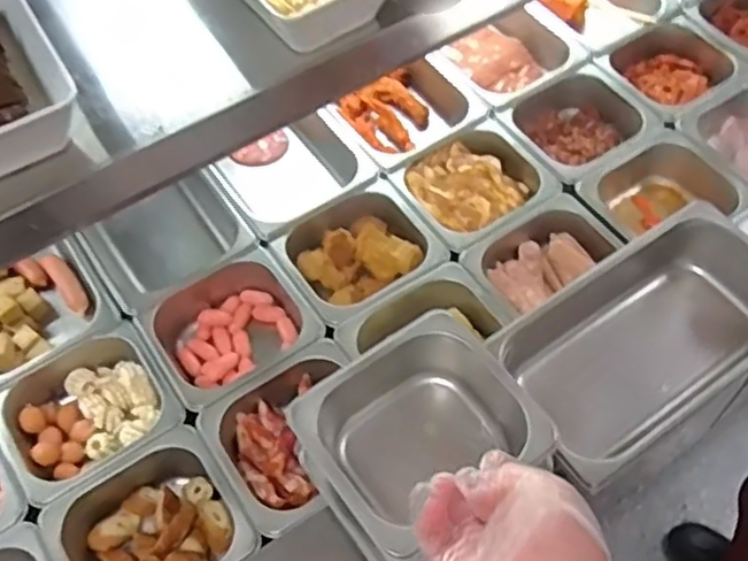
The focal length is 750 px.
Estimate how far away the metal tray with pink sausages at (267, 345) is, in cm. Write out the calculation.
Edges: (164, 375), (298, 295)
True span ≈ 18.0 cm
Span in pixels = sqrt((298 - 164)^2 + (375 - 295)^2) = 156 px
Depth = focal length * true span / span in pixels = 750 * 18.0 / 156 = 86.5 cm
